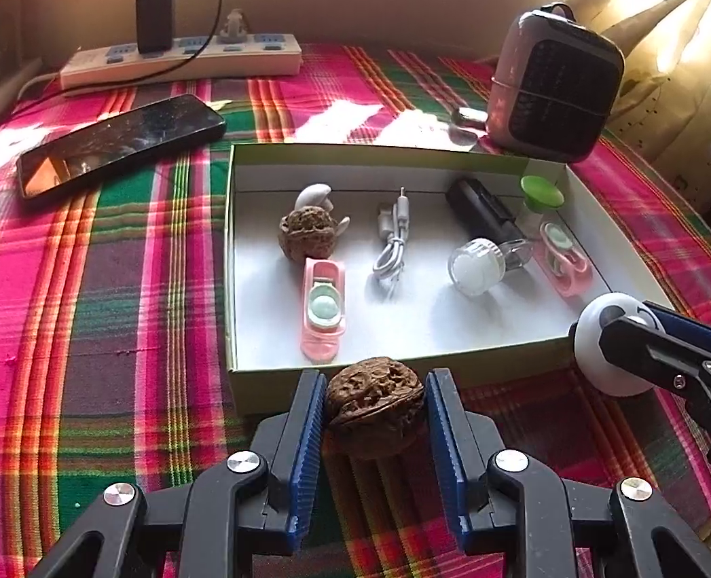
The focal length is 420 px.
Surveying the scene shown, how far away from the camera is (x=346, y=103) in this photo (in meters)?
0.352

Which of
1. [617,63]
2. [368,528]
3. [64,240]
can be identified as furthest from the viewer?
[617,63]

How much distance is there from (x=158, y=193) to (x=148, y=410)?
14.3cm

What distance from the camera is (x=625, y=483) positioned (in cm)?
6.3

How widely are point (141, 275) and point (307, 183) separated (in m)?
0.115

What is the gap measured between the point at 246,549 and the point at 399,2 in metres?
0.609

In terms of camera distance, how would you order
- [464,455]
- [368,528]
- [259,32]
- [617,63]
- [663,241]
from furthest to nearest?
1. [259,32]
2. [663,241]
3. [617,63]
4. [368,528]
5. [464,455]

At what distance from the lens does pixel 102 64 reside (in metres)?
0.315

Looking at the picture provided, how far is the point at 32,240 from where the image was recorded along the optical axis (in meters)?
0.197

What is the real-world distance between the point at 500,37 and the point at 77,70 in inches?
22.65

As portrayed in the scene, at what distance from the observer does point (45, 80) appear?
32.3cm

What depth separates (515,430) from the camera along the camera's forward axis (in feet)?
0.576

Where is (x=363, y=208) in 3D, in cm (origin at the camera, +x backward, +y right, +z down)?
(-25.4, 0.5, -4.9)

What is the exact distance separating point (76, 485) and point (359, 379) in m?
0.126

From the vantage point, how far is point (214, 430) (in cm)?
15.6

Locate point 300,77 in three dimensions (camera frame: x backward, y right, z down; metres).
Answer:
(-0.387, -0.058, -0.215)

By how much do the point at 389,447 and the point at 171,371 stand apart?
0.107 metres

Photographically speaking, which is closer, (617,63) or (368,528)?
(368,528)

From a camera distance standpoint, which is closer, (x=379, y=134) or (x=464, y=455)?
(x=464, y=455)

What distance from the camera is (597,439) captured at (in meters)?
0.177

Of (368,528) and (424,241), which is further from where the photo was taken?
(424,241)

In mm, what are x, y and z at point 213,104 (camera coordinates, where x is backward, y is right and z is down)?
(-323, -125, -158)

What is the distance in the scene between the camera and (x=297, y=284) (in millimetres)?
208
